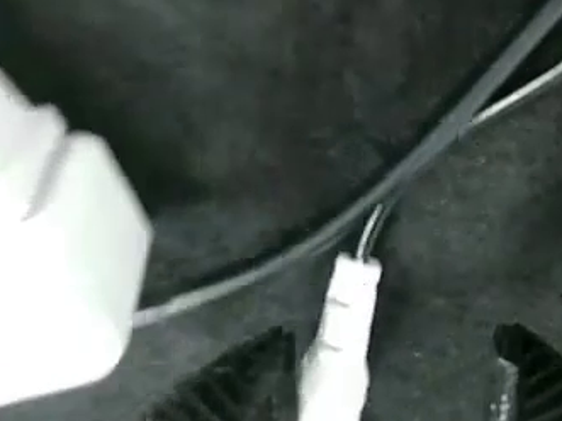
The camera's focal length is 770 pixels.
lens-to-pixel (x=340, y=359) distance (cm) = 12.4
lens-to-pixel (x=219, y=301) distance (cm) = 13.4
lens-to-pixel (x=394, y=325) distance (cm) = 14.0
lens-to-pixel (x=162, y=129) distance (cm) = 11.3
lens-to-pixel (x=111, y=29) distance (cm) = 10.4
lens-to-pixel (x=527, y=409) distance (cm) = 10.3
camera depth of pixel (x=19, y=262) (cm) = 9.7
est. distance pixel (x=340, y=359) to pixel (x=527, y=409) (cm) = 3.2
